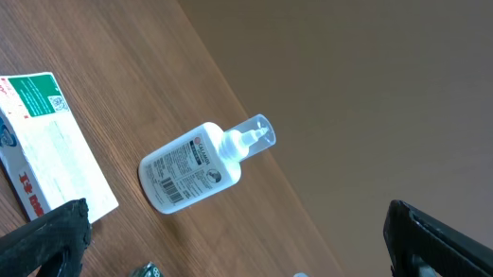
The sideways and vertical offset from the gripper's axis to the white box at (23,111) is 148 mm left and 22 mm down.
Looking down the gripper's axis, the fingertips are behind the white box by 115 mm.
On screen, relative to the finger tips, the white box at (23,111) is higher.
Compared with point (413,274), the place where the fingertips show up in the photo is higher.
